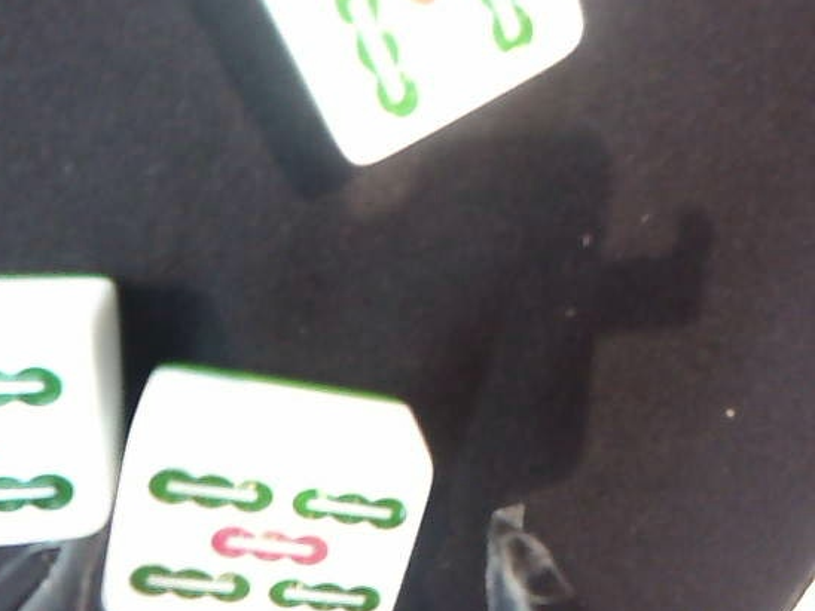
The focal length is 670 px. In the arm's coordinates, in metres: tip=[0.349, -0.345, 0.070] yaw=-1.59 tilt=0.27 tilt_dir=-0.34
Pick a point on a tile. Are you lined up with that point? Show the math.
Tile: pixel (263, 510)
Spot straight below the gripper: (286, 511)
Gap right in the picture ≈ -0.003 m
Gap up in the picture ≈ 0.000 m
Picture right, in the arm's axes = (cos(yaw), sin(yaw)) = (cos(-1.59), sin(-1.59)) = (-0.019, -1.000)
Picture up, in the arm's axes = (-sin(yaw), cos(yaw)) = (1.000, -0.019)
Move = gap right × picture right + gap up × picture up = -0.003 × (-0.019, -1.000) + 0.000 × (1.000, -0.019) = (0.000, 0.003) m
New position = tip + move = (0.349, -0.345) + (0.000, 0.003) = (0.349, -0.342) m
Length of the move = √(0.000² + 0.003²) = 0.003 m
Lined up (within 0.02 m)? 0.003 < 0.02, so yes
